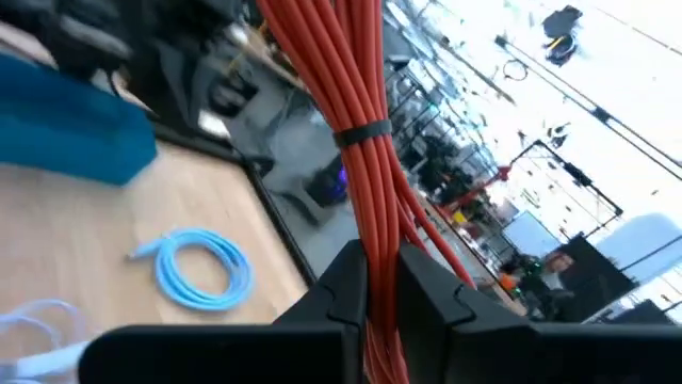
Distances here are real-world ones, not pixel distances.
**Question:** How distant is the point at x=278, y=303 from the point at x=70, y=301?
**Answer:** That's roughly 0.30m.

**Question:** Estimate the camera's range to the point at x=656, y=37.
**Answer:** Somewhere near 3.25m.

**Question:** whats closer to the camera the point at x=504, y=83 or the point at x=70, y=301
**Answer:** The point at x=70, y=301, I think.

**Question:** Tell me if the point at x=334, y=62 is nearer to the camera than 0.04m. Yes or no?
**Answer:** No.

**Question:** Depth to the point at x=260, y=144, please.
**Answer:** 3.25m from the camera.

**Question:** What is the true 3D distance from the point at x=260, y=144 to the point at x=504, y=83?
**Answer:** Just about 2.87m.

**Question:** Tell me how far into the scene the point at x=278, y=303 sits, measured from the camera.
**Answer:** I'd estimate 0.58m.

**Question:** What's the depth to the point at x=523, y=66?
**Answer:** Approximately 3.88m.

